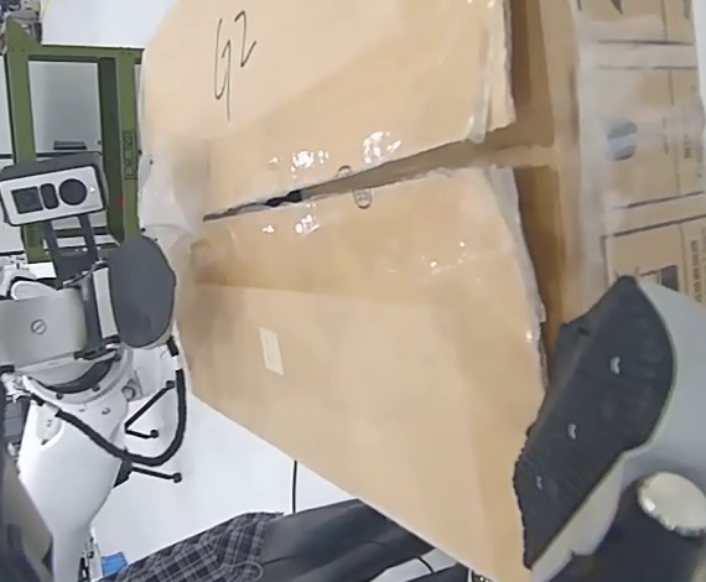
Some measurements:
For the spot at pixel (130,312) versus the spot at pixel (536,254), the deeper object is the spot at pixel (130,312).
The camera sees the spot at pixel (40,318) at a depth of 12.5 inches.
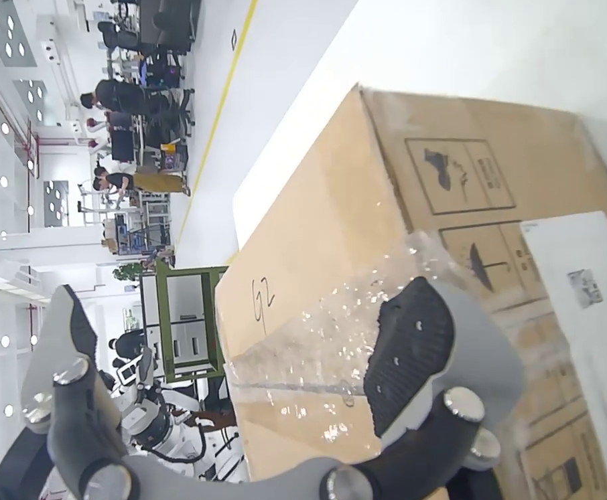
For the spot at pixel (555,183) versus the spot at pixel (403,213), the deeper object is the spot at pixel (555,183).
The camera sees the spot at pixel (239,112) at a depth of 104.6 inches.
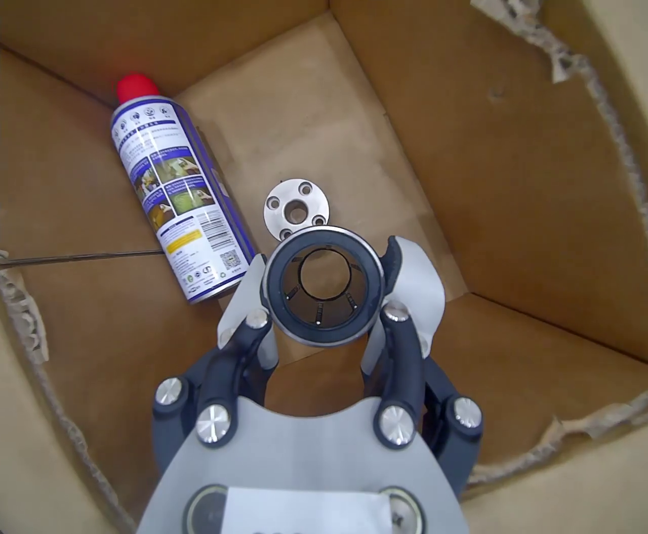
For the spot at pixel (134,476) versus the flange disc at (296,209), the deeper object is the flange disc at (296,209).
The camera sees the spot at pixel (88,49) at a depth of 5.9 inches.
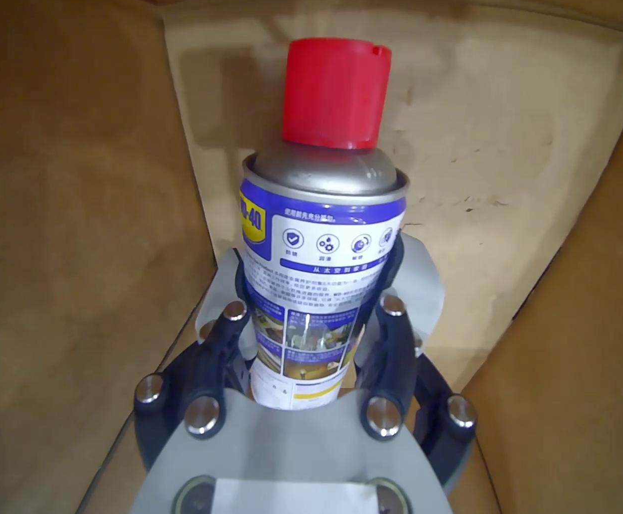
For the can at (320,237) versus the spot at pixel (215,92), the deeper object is the spot at pixel (215,92).
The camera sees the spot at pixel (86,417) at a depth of 2.9 inches.
